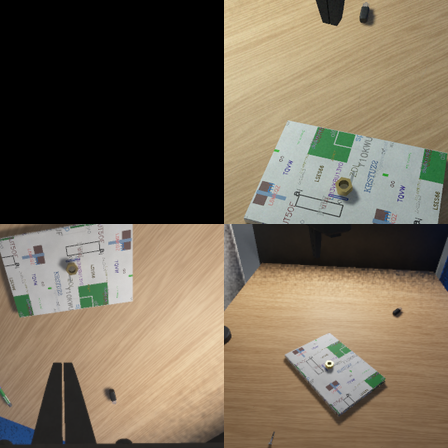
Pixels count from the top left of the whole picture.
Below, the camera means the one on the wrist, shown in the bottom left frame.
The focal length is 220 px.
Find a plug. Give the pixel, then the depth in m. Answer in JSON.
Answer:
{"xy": [112, 396], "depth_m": 0.588}

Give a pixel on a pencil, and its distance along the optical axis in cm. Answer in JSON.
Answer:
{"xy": [1, 391], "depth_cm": 51.8}

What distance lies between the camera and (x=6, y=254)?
0.33m

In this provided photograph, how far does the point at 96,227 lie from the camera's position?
0.35 meters

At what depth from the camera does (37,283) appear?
0.38 metres

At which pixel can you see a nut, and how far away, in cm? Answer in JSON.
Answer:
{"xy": [72, 272], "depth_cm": 37.5}

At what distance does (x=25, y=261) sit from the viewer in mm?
349

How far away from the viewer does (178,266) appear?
434mm

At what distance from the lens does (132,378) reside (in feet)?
1.92

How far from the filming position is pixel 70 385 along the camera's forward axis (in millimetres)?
97

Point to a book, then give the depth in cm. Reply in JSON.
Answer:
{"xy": [51, 256], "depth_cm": 35.6}
